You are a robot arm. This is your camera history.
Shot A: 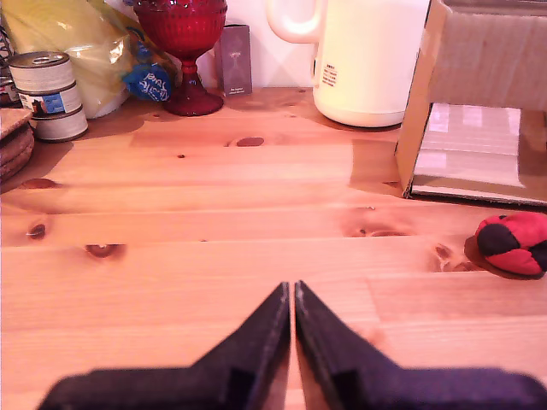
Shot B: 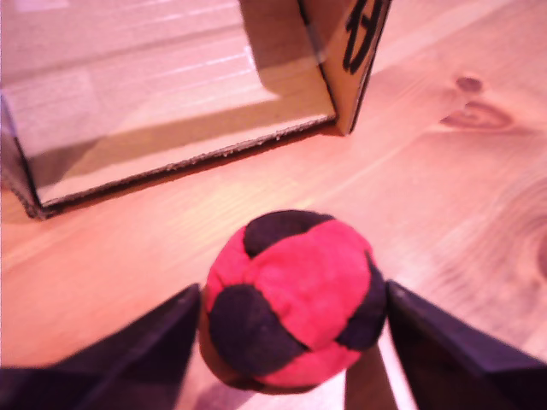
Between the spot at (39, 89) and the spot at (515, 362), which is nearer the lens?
spot at (515, 362)

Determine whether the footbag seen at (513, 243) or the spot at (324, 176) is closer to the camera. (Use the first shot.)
footbag seen at (513, 243)

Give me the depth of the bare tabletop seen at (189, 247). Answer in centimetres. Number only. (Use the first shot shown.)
33.1

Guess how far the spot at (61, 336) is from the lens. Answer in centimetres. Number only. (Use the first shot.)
26.0

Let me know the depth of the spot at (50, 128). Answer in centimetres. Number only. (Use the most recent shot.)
16.2

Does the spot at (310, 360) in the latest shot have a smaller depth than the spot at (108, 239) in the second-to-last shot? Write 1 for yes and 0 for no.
1

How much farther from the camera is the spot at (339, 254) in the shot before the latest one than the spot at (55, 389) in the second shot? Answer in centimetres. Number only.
26.2

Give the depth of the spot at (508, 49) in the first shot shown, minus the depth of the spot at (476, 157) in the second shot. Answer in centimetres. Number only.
10.8

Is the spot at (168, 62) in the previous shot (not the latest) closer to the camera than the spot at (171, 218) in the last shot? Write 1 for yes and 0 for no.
0

